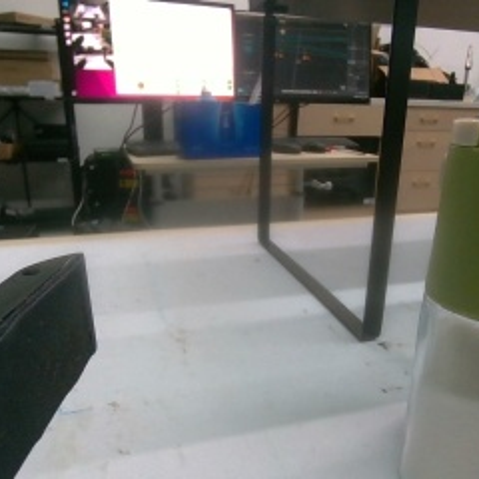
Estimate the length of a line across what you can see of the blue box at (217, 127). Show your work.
Actual size ≈ 15.3 cm
Opposite edges: (217, 102), (217, 156)
Apparent size = 156 - 102 = 54 px
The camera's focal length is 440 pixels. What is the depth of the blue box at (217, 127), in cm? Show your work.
Distance = focal length · actual size / apparent size = 440 · 15.3 / 54 = 124.7 cm
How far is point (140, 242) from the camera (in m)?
0.42
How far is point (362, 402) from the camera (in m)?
0.20
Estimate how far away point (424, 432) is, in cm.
14.4
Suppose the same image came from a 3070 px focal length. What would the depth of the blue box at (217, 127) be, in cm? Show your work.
Distance = focal length · actual size / apparent size = 3070 · 15.3 / 54 = 869.8 cm
